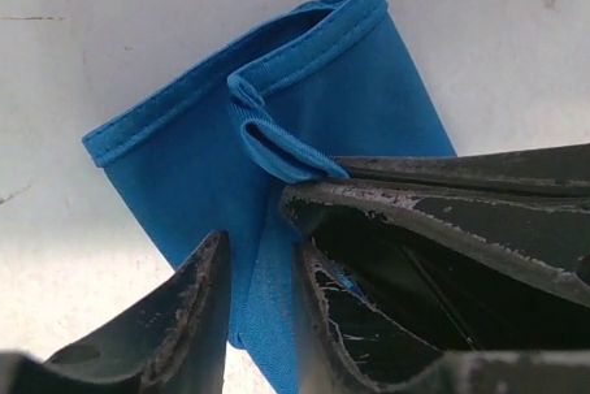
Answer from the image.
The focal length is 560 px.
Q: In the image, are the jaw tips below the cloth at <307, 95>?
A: Yes.
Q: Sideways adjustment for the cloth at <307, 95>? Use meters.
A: Just about 0.013 meters to the right.
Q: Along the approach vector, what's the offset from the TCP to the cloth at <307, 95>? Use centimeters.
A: Close to 2.6 centimeters.
